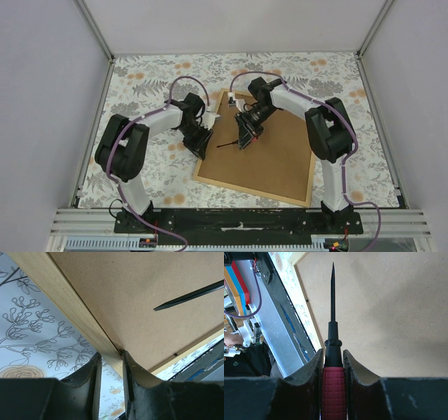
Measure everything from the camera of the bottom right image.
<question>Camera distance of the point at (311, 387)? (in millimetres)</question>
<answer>~63 millimetres.</answer>
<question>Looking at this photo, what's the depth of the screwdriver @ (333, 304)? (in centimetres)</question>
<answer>~13.6 centimetres.</answer>
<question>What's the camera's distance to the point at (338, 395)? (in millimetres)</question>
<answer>~103 millimetres.</answer>
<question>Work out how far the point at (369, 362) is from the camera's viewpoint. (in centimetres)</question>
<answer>~20.0 centimetres.</answer>
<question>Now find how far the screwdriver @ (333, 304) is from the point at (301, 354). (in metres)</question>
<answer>~0.313 metres.</answer>
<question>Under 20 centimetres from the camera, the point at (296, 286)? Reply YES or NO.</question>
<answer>NO.</answer>
